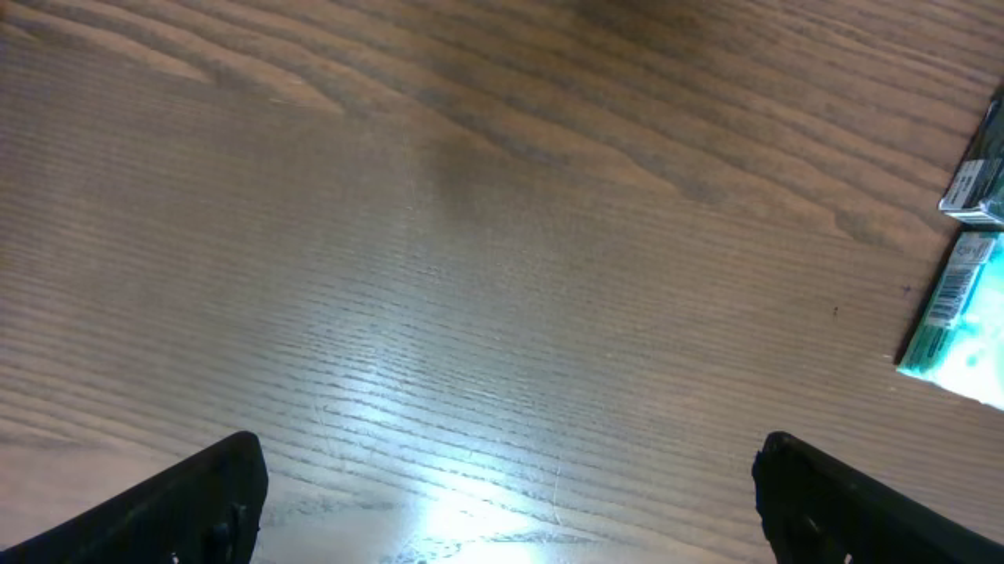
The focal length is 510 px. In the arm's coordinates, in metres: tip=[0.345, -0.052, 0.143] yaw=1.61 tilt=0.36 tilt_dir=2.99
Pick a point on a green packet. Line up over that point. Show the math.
Green packet: pixel (953, 357)
Where the gripper would land: (481, 319)
Offset right in the image ≈ 0.219 m
Offset up in the image ≈ -0.013 m
Image right, in the arm's axes = (cos(yaw), sin(yaw)) = (cos(1.61), sin(1.61)) = (-0.039, 0.999)
Image up, in the arm's axes = (-sin(yaw), cos(yaw)) = (-0.999, -0.039)
Move = offset right * image right + offset up * image up = 0.219 * (-0.039, 0.999) + (-0.013) * (-0.999, -0.039) = (0.004, 0.219) m
Goal = tip + move = (0.345, -0.052) + (0.004, 0.219) = (0.349, 0.167) m
Length of the move = sqrt(0.004^2 + 0.219^2) = 0.219 m
Lined up before moving (within 0.02 m)? 0.219 >= 0.02, so no
